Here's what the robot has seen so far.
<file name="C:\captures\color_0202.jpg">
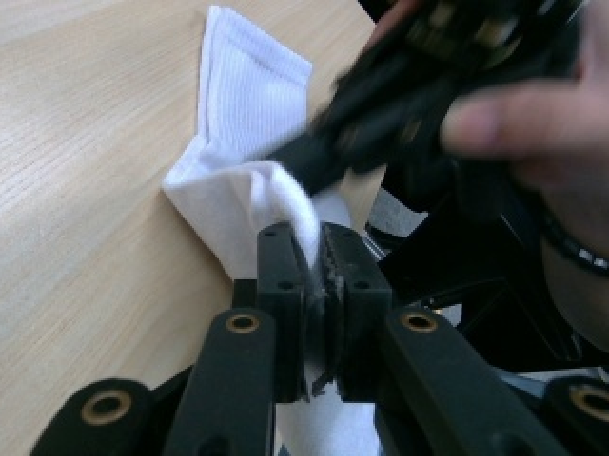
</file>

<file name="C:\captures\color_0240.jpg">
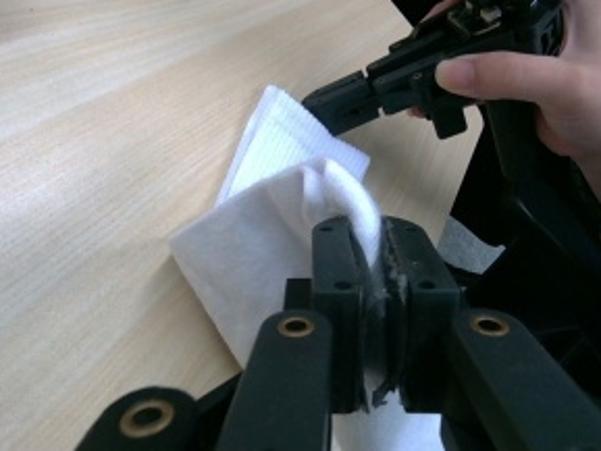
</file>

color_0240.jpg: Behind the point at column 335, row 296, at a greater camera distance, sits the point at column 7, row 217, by 0.083 metres.
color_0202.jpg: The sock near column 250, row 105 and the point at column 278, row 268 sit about 0.182 metres from each other.
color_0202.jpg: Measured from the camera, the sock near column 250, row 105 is 0.247 metres away.
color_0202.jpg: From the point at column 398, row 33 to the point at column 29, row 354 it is 0.182 metres.
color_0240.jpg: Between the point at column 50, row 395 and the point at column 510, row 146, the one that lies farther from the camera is the point at column 510, row 146.
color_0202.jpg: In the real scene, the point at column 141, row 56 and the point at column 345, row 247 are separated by 0.166 metres, point to point.
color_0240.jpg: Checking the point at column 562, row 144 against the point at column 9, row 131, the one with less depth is the point at column 9, row 131.
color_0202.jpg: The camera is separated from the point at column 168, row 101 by 0.203 metres.
